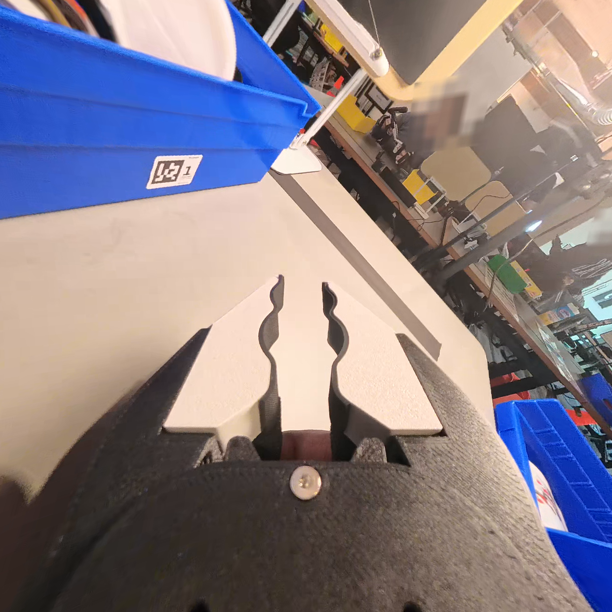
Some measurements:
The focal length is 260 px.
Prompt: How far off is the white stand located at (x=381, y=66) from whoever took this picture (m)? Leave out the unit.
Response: 0.322

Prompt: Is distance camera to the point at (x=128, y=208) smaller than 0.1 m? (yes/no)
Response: no

